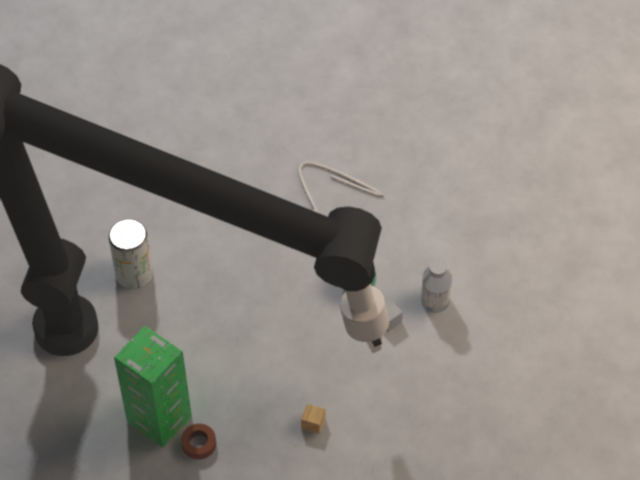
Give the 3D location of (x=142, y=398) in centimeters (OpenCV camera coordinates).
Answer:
(-28.1, 25.1, 280.5)

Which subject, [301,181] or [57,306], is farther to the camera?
[301,181]

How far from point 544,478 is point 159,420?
0.627 meters

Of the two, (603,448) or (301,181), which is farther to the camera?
(301,181)

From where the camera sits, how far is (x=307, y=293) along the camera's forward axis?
307.4 centimetres

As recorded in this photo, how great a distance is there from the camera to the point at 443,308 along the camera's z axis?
3.044 meters

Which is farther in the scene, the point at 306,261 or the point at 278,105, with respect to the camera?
the point at 278,105

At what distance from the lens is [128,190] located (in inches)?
126.19

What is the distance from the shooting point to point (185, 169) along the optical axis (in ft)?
8.424

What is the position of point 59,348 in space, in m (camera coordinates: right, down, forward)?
(-0.438, 0.182, 2.981)

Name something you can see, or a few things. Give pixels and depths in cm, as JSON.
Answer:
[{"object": "bottle", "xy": [436, 287], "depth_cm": 298.7}]

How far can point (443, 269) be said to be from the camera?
2.973 meters

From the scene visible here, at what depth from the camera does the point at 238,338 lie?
3023 millimetres

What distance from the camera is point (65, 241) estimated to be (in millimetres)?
2885

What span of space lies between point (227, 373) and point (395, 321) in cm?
29.9

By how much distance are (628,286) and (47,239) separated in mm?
1010

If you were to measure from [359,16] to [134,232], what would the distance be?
0.722 m

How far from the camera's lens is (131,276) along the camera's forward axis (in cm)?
304.7
